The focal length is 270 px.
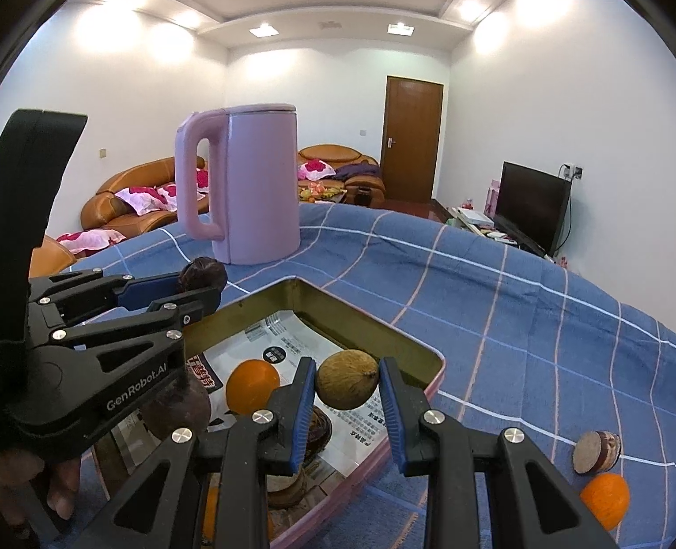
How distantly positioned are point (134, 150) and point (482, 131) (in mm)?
3710

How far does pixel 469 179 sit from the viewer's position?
2701 millimetres

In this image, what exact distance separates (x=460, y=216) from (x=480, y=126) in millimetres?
1316

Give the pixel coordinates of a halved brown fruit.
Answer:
(596, 450)

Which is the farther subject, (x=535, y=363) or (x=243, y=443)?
(x=535, y=363)

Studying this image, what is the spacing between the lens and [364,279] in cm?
32.7

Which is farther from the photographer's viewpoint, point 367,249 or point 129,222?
point 129,222

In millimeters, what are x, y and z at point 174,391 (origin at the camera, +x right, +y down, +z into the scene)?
(-92, 63, 120)

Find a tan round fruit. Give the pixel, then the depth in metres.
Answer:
(347, 379), 0.105 metres

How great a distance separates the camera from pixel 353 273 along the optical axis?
0.338 meters

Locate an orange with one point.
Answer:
(606, 498)

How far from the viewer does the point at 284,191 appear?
34.8 cm

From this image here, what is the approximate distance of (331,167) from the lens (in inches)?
130.55

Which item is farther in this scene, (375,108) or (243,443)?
(375,108)

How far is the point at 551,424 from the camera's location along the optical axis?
140mm

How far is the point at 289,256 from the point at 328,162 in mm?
3497

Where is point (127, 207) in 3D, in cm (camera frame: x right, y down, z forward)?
(-177.6, -60.4, 173.9)

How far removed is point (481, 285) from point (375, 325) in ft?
0.554

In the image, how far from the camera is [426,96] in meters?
3.371

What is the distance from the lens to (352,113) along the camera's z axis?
11.821ft
